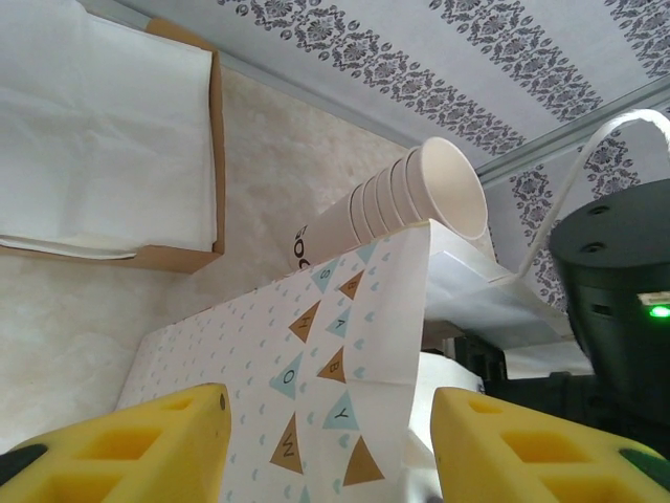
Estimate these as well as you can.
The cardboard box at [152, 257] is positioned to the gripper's left.
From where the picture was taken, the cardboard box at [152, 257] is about 31.3 centimeters away.
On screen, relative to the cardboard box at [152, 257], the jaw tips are lower.
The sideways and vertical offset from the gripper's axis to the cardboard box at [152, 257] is 13.7 centimeters to the left and 6.7 centimeters down.
